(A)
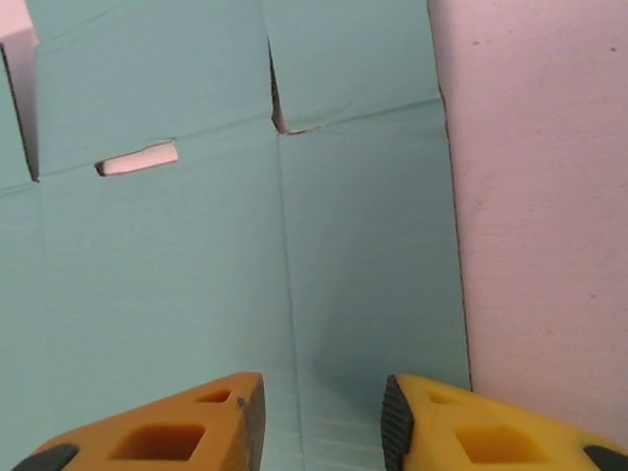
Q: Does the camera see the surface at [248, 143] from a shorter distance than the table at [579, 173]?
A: no
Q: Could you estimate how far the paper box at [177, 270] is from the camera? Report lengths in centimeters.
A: approx. 12.4 cm
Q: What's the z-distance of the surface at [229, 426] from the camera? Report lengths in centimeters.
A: approx. 7.2 cm
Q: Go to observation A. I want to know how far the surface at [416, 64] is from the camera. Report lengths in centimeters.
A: approx. 8.8 cm
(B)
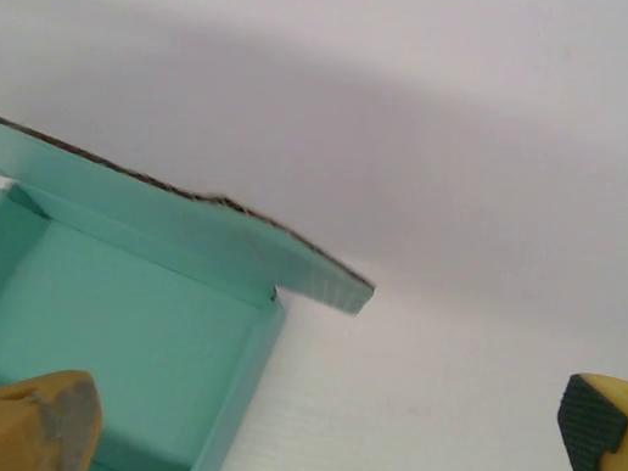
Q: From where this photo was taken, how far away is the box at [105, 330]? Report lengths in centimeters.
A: approx. 25.4 cm
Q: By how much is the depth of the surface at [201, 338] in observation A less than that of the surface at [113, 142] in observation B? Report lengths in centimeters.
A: 16.2 cm
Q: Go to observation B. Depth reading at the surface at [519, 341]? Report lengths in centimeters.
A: approx. 25.0 cm
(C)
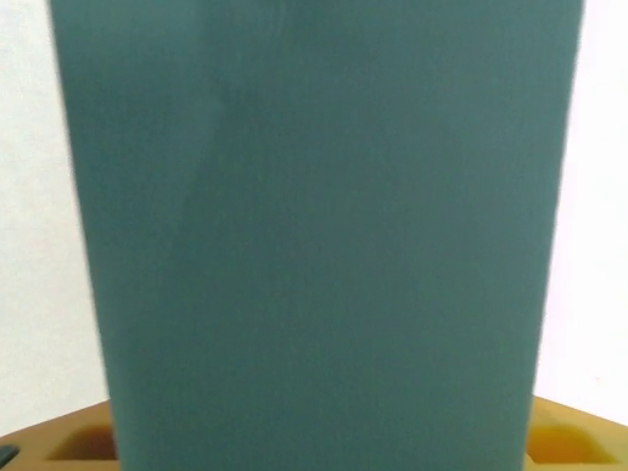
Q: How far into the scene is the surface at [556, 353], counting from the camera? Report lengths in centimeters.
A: approx. 28.0 cm
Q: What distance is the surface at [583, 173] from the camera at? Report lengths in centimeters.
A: approx. 23.5 cm
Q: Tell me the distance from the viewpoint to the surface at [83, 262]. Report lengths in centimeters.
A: approx. 13.1 cm
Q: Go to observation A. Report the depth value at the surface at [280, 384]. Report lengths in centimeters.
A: approx. 10.8 cm
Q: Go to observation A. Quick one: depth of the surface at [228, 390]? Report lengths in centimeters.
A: approx. 8.4 cm
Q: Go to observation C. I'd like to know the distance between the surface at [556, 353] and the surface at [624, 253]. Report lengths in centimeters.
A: approx. 7.5 cm
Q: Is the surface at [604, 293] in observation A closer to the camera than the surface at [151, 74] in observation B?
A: yes
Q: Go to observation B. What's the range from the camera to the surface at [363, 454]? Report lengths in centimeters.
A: approx. 23.7 cm
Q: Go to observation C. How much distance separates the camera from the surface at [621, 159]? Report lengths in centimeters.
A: approx. 24.9 cm
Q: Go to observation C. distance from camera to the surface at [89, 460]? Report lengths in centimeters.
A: approx. 6.4 cm
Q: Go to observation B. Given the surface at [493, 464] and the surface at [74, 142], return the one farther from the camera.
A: the surface at [74, 142]
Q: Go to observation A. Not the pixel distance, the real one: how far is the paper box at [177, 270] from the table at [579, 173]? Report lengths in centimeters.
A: approx. 9.4 cm
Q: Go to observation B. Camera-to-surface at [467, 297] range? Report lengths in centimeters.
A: approx. 25.6 cm
